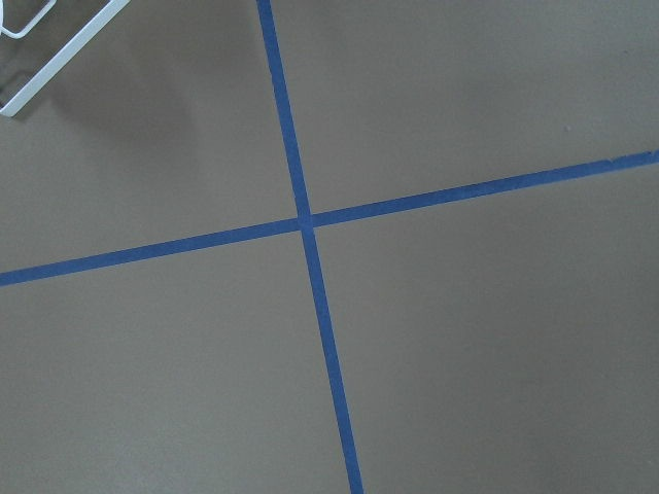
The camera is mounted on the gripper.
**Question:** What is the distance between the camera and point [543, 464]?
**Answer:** The camera is 37 centimetres from point [543, 464].

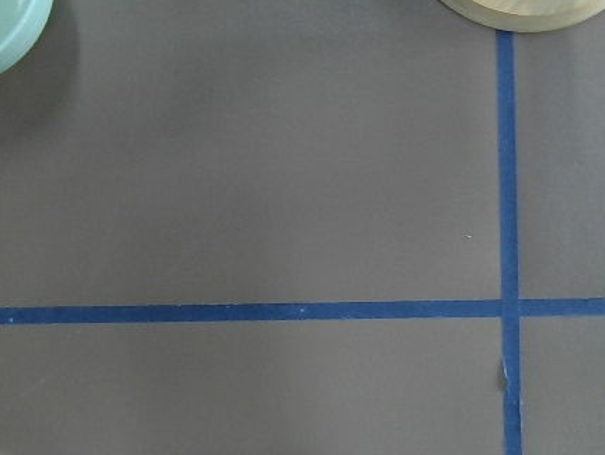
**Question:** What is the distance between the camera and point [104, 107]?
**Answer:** The camera is 39 centimetres from point [104, 107].

